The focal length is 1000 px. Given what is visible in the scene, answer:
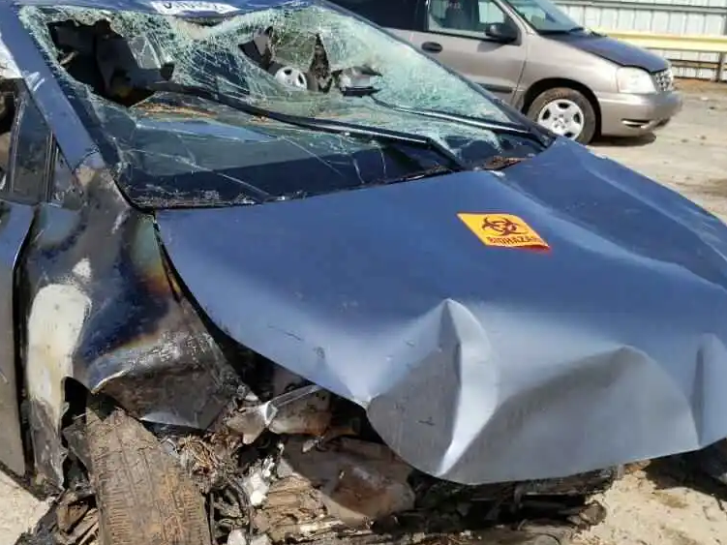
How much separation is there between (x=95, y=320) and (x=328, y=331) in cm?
62

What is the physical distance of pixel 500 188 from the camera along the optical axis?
10.6 feet

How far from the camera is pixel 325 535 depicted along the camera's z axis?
2.94 meters

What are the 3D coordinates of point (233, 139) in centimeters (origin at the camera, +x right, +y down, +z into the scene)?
(-42, -42, 318)

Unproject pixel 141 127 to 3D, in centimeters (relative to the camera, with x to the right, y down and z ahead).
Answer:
(-68, -45, 305)

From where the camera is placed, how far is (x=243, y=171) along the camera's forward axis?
2986 mm

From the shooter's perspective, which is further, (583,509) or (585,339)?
(583,509)

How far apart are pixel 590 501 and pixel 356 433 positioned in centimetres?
93

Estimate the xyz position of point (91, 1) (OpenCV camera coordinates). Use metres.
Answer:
(-0.95, -0.95, 3.46)

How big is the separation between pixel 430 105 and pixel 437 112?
0.09m

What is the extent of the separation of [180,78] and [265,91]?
32cm

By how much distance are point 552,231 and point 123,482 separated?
1.41m

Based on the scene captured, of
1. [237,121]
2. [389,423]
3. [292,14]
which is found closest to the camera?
[389,423]

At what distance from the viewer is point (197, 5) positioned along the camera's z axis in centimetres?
370

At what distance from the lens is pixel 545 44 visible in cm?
1036

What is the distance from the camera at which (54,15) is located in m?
3.28

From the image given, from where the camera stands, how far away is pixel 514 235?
113 inches

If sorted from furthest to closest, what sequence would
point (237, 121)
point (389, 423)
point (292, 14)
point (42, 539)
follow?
point (292, 14)
point (237, 121)
point (42, 539)
point (389, 423)

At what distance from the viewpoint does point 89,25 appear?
133 inches

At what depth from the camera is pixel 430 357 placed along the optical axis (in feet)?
7.72

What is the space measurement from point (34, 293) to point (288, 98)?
1.39 metres

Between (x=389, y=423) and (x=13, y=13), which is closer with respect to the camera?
(x=389, y=423)

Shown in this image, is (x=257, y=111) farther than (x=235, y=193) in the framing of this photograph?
Yes
